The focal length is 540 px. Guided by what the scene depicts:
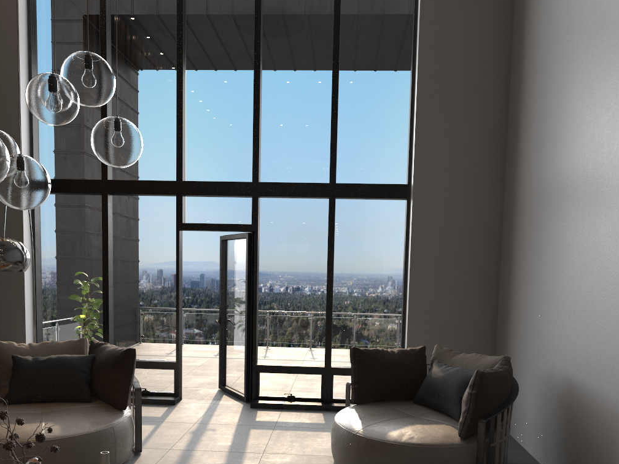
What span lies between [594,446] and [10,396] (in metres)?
4.36

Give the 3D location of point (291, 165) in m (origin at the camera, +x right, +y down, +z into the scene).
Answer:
(-0.20, -0.73, 6.22)

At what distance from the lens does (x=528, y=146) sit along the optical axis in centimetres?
515

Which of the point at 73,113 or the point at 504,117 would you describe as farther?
the point at 504,117

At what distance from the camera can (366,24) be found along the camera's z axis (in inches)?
248

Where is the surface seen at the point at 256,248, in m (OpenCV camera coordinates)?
(-0.60, 0.19, 6.07)

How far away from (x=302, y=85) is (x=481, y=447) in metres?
4.32

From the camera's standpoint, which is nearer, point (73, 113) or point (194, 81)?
point (73, 113)

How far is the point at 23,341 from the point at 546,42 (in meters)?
6.08

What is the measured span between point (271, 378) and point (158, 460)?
2094 millimetres

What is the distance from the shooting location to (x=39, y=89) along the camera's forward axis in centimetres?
205

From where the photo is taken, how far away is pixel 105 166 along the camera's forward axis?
6243mm

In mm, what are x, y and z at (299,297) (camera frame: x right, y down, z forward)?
(-116, 751, 6105)

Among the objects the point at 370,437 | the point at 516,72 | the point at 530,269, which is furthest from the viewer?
the point at 516,72

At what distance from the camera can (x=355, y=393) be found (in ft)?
14.8

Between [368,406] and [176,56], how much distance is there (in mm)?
4325

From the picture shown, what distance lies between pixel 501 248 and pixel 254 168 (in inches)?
111

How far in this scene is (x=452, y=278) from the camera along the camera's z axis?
5757 millimetres

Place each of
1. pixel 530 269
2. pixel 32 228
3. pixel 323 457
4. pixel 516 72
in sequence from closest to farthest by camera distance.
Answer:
pixel 323 457 → pixel 530 269 → pixel 516 72 → pixel 32 228

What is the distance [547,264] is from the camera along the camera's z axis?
14.5 feet

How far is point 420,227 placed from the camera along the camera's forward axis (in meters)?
5.82

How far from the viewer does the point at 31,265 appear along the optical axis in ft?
20.3

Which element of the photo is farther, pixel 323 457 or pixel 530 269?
pixel 530 269
